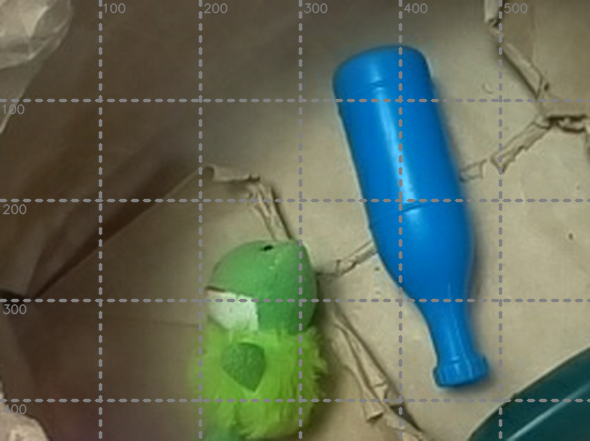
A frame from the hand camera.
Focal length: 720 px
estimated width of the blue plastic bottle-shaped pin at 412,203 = 0.031 meters
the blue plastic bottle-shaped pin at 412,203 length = 0.112 meters
